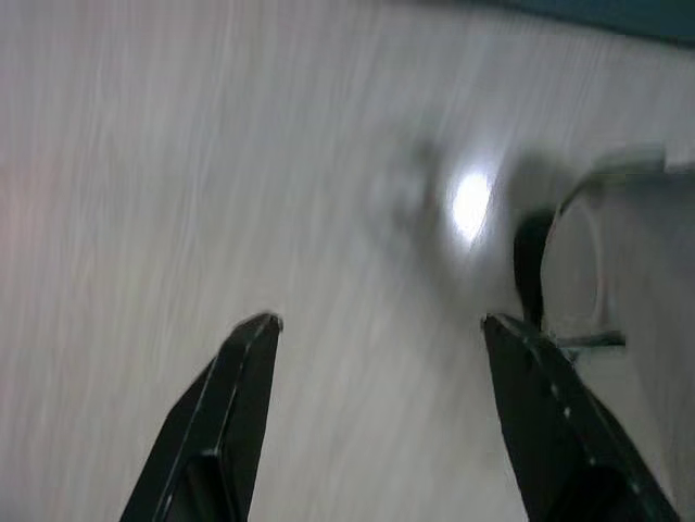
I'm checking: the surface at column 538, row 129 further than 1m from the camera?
no

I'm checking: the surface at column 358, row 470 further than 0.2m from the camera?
yes

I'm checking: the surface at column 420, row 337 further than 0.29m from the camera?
yes

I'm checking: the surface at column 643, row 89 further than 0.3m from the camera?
yes

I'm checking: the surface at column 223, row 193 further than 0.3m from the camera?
yes

